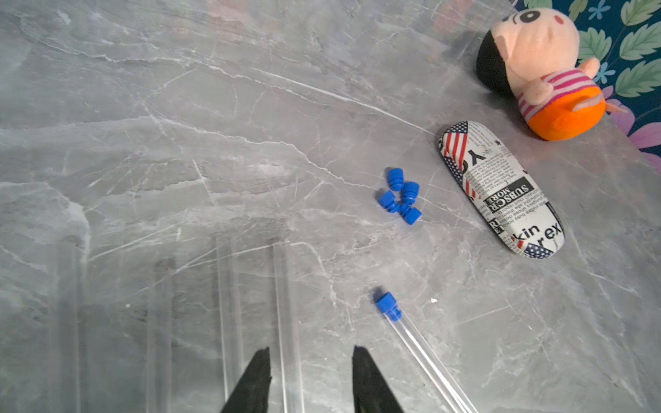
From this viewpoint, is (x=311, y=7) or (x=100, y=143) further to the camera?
(x=311, y=7)

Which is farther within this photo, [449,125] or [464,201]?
[449,125]

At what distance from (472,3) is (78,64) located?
2.053 feet

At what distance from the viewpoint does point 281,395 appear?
0.627 ft

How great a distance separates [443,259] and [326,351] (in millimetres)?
144

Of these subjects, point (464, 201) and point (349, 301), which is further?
point (464, 201)

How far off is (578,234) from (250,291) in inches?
14.87

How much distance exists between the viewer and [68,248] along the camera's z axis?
19.5 cm

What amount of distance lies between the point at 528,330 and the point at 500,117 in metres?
0.268

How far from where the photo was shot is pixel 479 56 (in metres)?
0.396

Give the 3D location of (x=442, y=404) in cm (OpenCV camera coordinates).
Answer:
(8.9, 14.9, 21.6)

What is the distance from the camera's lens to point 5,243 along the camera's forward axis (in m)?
0.186

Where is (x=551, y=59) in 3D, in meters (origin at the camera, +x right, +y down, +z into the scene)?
(0.266, -0.166, 0.340)

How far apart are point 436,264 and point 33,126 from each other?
0.396m

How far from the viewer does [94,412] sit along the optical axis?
0.530 ft

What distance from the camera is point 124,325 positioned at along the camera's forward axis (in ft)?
0.605

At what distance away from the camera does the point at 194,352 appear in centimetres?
18.8

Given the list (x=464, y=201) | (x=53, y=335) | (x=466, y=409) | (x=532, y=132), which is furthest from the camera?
(x=532, y=132)

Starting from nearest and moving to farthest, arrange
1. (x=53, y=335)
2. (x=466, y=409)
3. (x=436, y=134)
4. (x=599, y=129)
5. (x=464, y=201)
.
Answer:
(x=53, y=335), (x=466, y=409), (x=464, y=201), (x=436, y=134), (x=599, y=129)

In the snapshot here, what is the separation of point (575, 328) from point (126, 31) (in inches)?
22.36

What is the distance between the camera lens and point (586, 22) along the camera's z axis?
20.30 inches

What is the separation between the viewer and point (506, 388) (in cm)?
23.4

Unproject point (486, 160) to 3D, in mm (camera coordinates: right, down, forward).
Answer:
(166, -46, 295)
